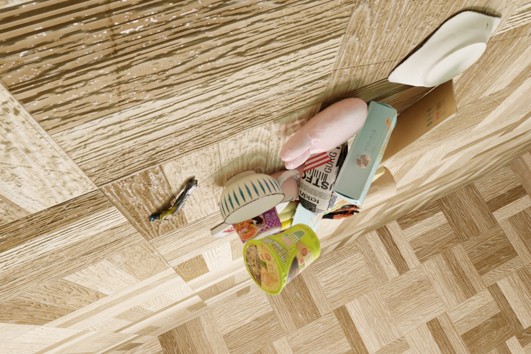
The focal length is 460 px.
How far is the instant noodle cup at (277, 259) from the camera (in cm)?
89.0
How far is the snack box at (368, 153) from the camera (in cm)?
80.7
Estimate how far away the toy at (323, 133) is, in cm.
73.2
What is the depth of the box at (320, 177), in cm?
86.0
